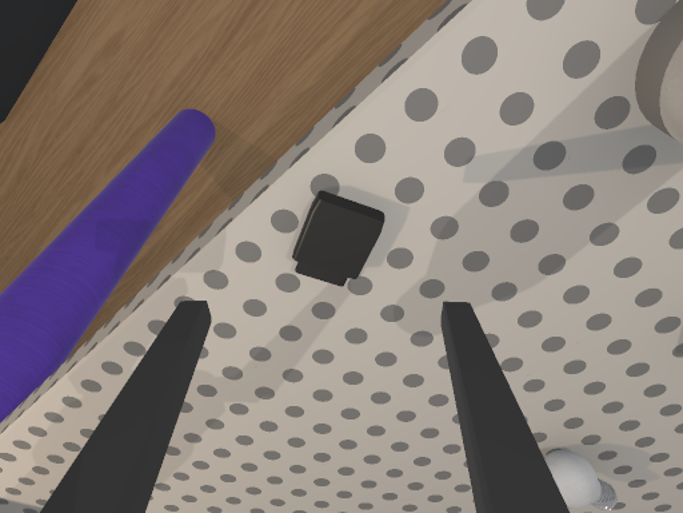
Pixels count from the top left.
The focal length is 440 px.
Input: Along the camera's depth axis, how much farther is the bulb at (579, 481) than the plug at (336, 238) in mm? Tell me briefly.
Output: 76 mm more distance.
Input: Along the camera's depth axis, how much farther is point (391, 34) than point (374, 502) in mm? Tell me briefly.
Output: 489 mm more distance.
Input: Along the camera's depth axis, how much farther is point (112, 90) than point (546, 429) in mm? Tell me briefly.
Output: 624 mm more distance.
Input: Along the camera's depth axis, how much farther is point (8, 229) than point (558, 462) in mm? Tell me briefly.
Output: 837 mm more distance.
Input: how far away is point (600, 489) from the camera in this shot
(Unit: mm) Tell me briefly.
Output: About 266 mm from the camera.
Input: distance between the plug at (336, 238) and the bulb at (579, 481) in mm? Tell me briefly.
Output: Straight line: 209 mm.
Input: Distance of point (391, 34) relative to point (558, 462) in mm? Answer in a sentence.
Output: It comes to 771 mm.
